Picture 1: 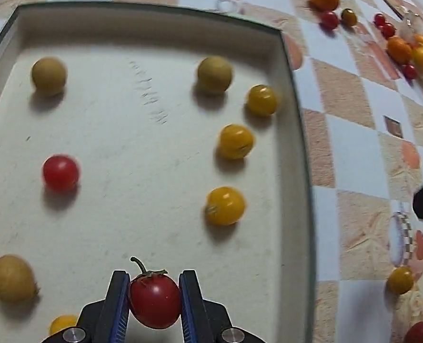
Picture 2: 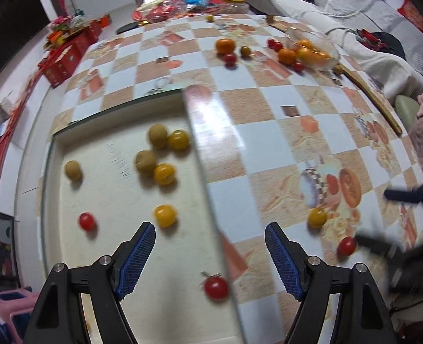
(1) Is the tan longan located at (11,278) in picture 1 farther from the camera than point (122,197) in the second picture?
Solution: no
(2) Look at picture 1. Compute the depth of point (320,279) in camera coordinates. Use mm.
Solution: 179
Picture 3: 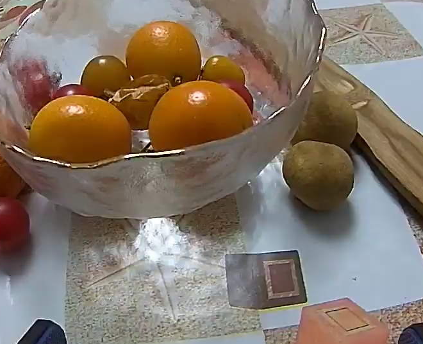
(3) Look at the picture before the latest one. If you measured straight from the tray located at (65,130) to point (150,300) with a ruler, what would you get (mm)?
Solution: 245
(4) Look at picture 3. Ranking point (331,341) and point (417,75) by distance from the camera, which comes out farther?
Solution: point (417,75)
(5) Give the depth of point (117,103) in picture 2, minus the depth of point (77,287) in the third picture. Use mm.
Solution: 118
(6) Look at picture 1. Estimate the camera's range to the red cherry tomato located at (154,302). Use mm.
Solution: 101
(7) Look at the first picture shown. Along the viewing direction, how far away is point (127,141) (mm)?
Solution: 176
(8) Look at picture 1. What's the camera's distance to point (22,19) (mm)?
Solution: 174
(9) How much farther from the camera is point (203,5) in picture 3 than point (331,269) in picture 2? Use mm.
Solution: 115
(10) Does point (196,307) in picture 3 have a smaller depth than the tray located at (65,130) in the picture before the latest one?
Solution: yes
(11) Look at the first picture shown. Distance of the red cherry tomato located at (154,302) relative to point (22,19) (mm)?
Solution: 224
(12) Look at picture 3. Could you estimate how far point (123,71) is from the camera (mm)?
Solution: 169
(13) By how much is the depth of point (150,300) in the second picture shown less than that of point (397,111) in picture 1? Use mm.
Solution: 134
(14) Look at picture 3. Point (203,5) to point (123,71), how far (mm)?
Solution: 49
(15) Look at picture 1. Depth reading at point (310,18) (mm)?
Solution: 293
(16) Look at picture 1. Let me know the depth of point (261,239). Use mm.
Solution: 175
